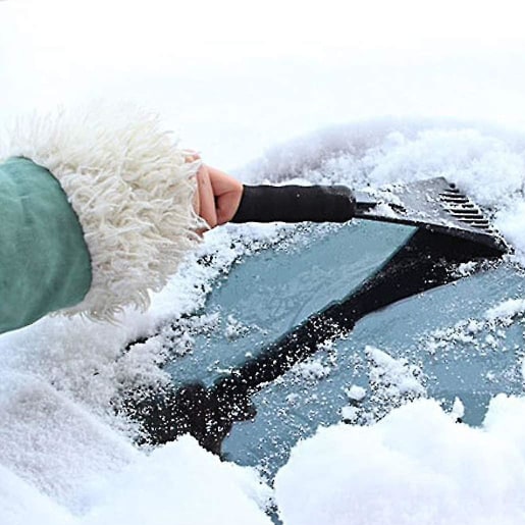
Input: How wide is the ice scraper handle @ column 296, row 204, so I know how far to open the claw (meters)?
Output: I'd say 0.042 meters.
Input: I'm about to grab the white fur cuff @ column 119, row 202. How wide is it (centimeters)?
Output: Just about 13.6 centimeters.
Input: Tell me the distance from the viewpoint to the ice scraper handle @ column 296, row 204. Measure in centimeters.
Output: That's 144.5 centimeters.
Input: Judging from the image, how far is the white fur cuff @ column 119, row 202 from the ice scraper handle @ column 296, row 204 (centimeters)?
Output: ~25.5 centimeters
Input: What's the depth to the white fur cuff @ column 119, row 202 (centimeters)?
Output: Looks like 126.4 centimeters.
